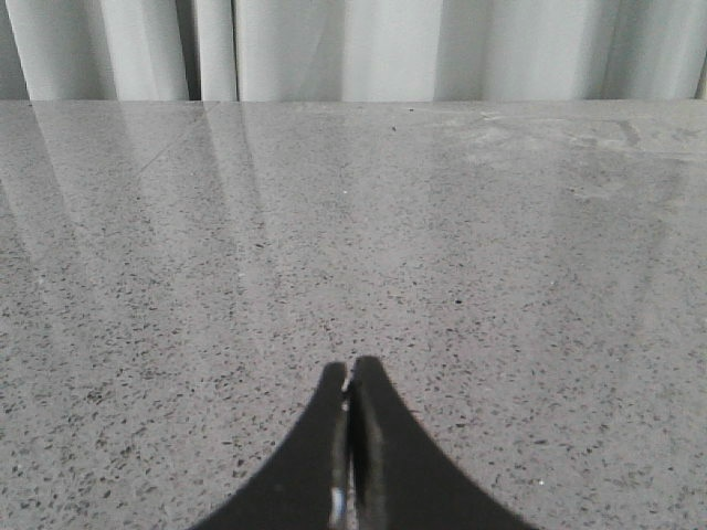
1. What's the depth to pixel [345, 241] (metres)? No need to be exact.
About 0.33m.
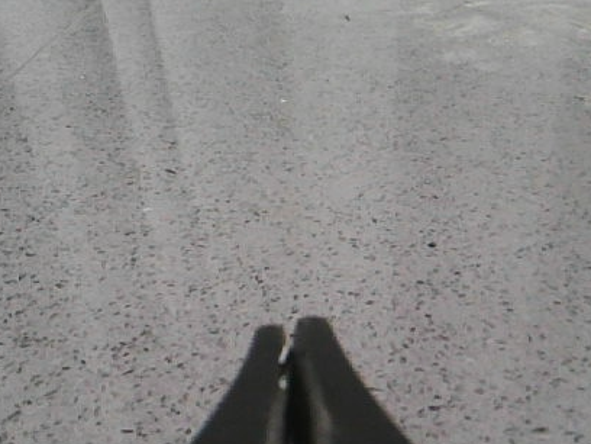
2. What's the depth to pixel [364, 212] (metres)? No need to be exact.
About 0.30m.
